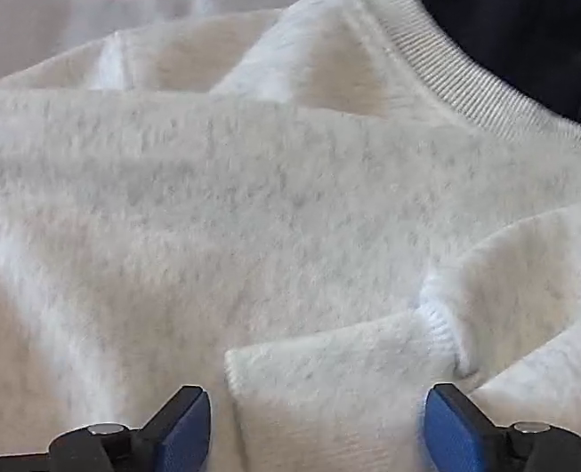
Tell me how far into the scene the black garment at (567,23) sits, measured from the camera. approx. 10.5 inches
depth of the pale grey fleece sweatshirt at (157,219) approx. 7.7 inches
depth from camera for the surface at (391,207) approx. 7.9 inches
Looking at this photo, what's the depth of the surface at (137,318)? approx. 7.0 inches
Please determine whether the surface at (69,382) is closer to the camera than the surface at (285,264). yes
how far is the pale grey fleece sweatshirt at (157,219) from the surface at (137,318) in real life approx. 1.3 inches
